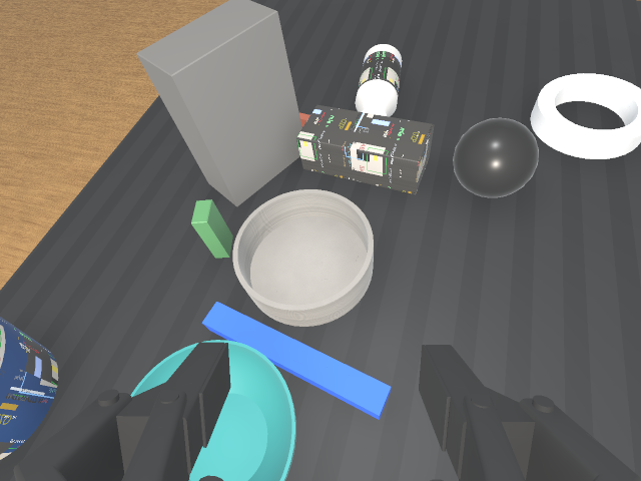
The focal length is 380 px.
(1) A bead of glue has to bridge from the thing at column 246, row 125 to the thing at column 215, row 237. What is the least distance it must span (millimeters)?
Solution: 38 millimetres
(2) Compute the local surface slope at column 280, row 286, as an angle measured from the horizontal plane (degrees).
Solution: 0 deg
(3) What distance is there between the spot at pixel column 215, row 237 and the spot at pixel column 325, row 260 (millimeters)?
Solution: 102 millimetres
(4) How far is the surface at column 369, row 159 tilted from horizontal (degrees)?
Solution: 90 deg
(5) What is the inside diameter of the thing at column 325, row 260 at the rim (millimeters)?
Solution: 114 millimetres
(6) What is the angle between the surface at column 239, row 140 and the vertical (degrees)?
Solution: 0 deg
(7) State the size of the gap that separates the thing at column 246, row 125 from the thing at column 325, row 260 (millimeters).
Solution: 50 millimetres
